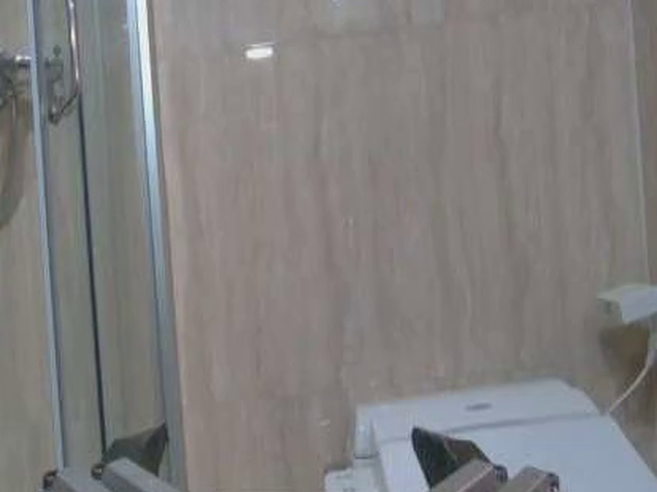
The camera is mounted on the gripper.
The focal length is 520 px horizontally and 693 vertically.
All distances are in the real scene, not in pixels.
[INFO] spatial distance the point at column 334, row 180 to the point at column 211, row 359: 408 mm.
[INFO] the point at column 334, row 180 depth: 1176 mm.
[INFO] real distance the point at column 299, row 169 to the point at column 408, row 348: 386 mm.
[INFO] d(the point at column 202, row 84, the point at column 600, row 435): 939 mm.
